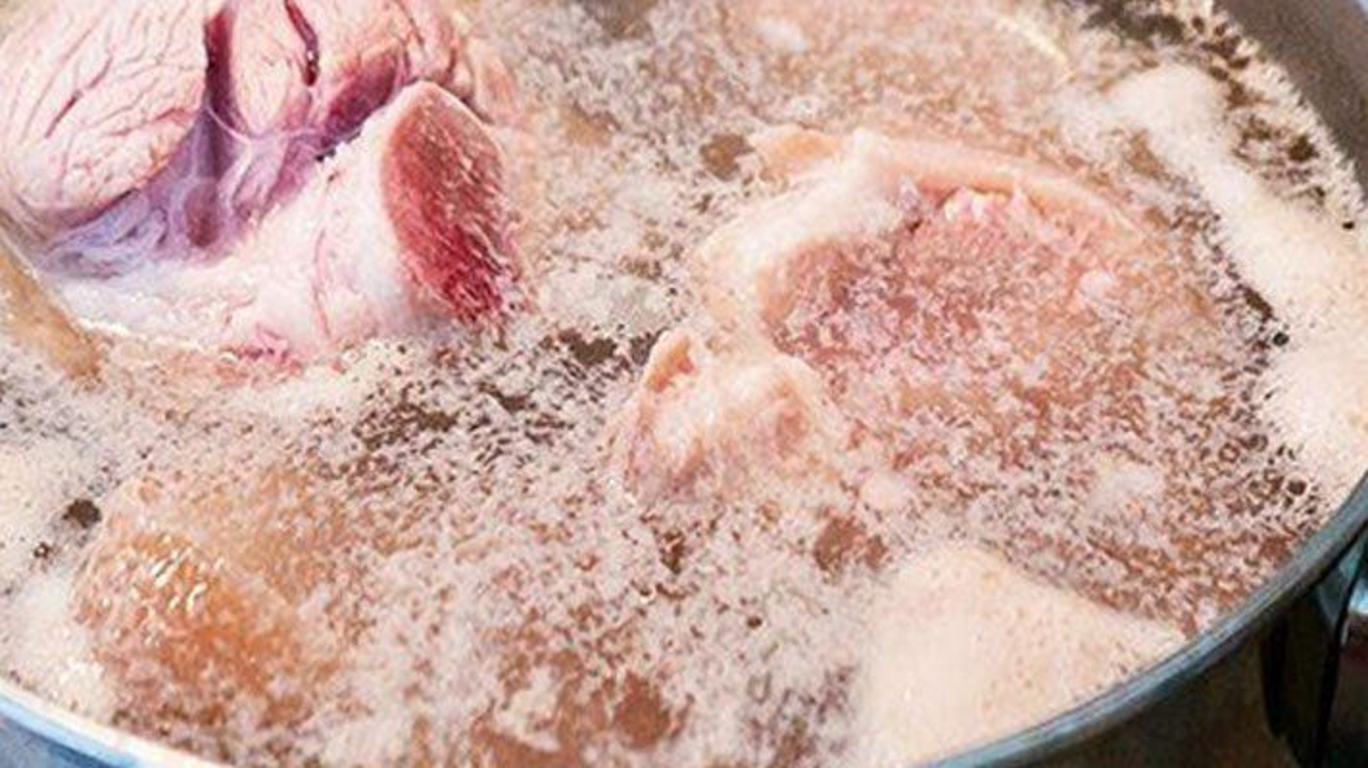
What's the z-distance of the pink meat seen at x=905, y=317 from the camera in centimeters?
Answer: 60.8 cm.
